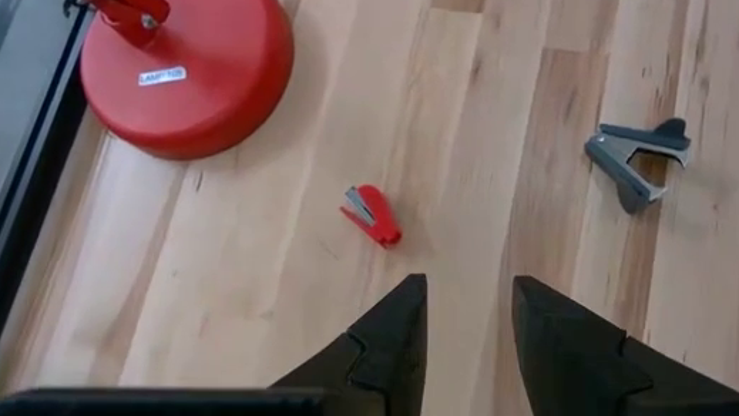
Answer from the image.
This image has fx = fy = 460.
Operator: Which side of the photo, top or bottom, should a crop start from so that the small red stapler at (x=373, y=215) disappears before the grey stapler remover at (x=612, y=148)?
Robot: bottom
Operator: In a mirror-image copy of this photo, is the small red stapler at (x=373, y=215) to the left or right of the grey stapler remover at (x=612, y=148)?
Robot: right
Operator: Which direction, right or left, would the small red stapler at (x=373, y=215) travel in this view if relocated to the gripper's other side?
Robot: right
